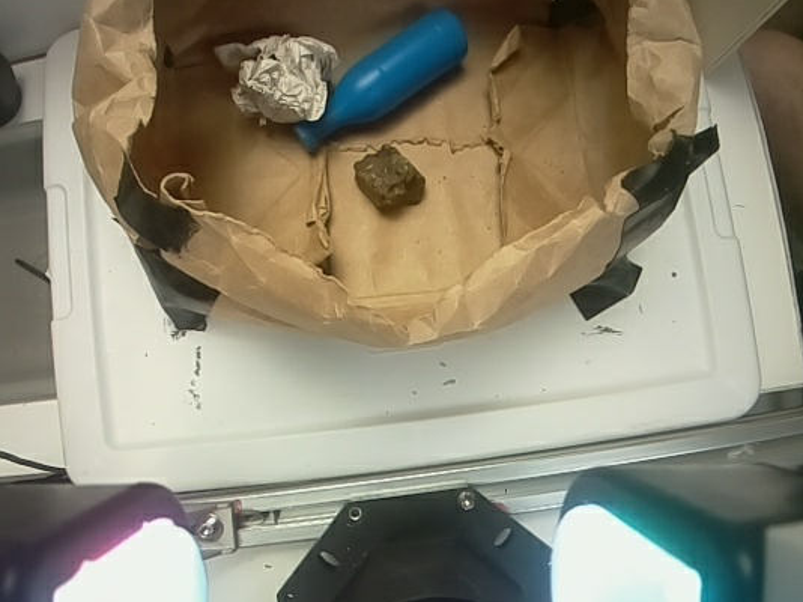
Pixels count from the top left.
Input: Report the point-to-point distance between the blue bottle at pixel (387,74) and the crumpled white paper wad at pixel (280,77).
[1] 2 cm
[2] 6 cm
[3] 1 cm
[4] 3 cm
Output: 2
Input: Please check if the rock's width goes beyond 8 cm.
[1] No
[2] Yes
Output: 1
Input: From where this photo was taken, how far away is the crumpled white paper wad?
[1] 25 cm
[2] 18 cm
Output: 1
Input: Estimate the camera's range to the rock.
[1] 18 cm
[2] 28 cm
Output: 2
